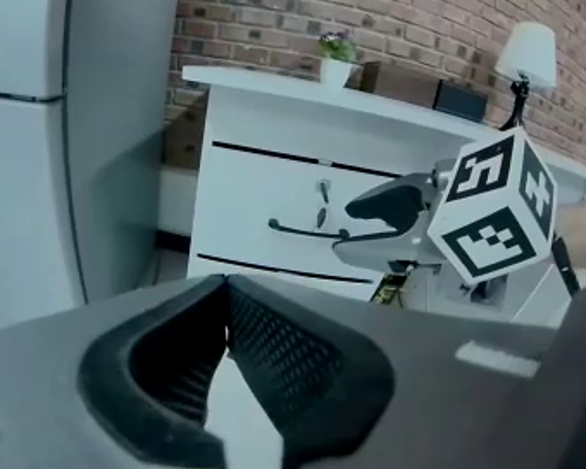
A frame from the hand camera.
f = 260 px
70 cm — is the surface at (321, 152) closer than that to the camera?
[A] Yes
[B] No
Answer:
[A] Yes
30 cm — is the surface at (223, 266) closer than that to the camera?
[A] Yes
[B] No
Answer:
[B] No
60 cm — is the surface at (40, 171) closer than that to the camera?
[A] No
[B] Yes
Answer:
[B] Yes
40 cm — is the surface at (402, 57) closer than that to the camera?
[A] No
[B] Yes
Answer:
[A] No
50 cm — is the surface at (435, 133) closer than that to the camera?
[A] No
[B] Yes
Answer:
[B] Yes
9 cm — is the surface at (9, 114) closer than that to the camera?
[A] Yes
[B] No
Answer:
[B] No
